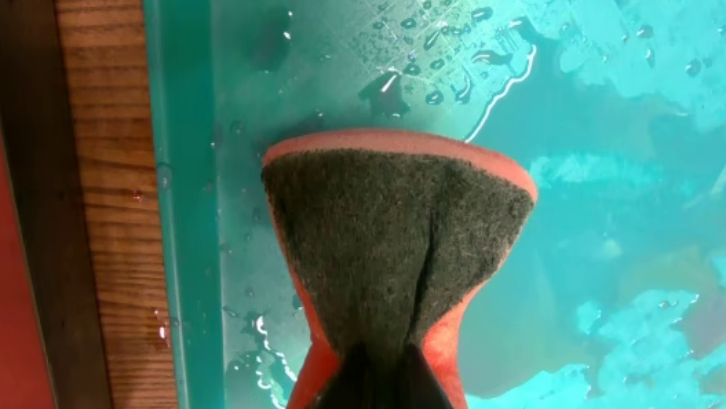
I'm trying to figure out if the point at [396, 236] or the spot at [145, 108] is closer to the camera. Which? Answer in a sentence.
The point at [396, 236] is closer to the camera.

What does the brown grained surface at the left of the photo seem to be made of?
It seems to be made of wood.

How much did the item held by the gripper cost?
The photo doesn't show its price, so I can't tell.

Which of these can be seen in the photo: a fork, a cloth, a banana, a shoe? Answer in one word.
Cloth

